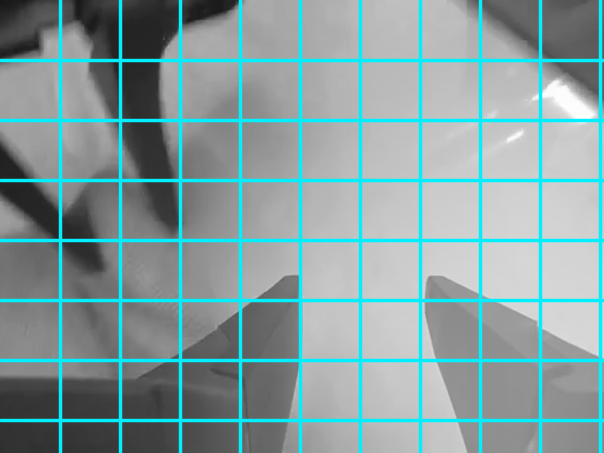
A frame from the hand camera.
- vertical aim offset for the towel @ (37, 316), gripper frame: Down by 1.0 inches
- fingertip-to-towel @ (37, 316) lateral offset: Left by 4.7 inches
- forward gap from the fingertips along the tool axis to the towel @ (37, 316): 1.3 inches
